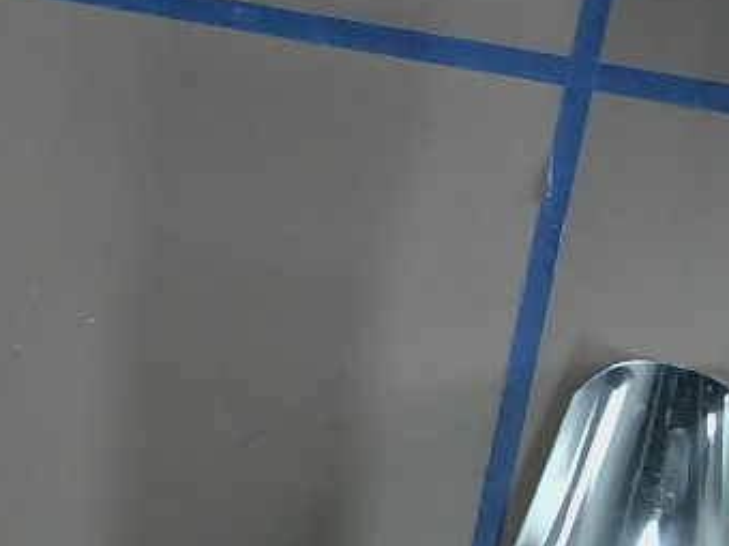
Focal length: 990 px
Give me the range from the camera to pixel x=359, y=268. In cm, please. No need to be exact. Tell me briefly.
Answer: Estimated at 36 cm.
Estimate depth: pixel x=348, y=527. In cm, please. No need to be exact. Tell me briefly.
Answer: Close to 36 cm.
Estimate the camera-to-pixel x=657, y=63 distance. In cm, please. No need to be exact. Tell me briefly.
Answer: Roughly 34 cm from the viewpoint.
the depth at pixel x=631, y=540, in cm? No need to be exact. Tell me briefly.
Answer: Close to 33 cm.
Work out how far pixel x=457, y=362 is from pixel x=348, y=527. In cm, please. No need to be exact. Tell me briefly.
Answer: ~7 cm
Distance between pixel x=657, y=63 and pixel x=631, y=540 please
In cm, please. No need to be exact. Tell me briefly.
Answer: Roughly 16 cm.
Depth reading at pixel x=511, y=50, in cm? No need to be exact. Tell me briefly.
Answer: 35 cm or so.
